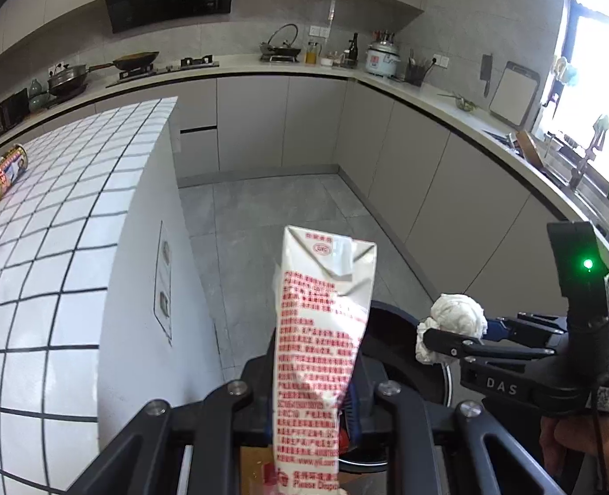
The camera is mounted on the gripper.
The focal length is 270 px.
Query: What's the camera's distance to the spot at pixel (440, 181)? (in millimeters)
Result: The camera is 1058 mm from the spot at pixel (440, 181).
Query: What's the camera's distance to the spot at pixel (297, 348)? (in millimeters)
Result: The camera is 81 mm from the spot at pixel (297, 348).
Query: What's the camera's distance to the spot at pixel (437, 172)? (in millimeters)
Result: The camera is 1067 mm from the spot at pixel (437, 172).
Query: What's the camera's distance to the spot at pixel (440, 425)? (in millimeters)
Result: The camera is 59 mm from the spot at pixel (440, 425).
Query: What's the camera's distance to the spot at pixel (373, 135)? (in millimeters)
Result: The camera is 1472 mm from the spot at pixel (373, 135).
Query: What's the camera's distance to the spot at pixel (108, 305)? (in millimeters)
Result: The camera is 128 mm from the spot at pixel (108, 305).
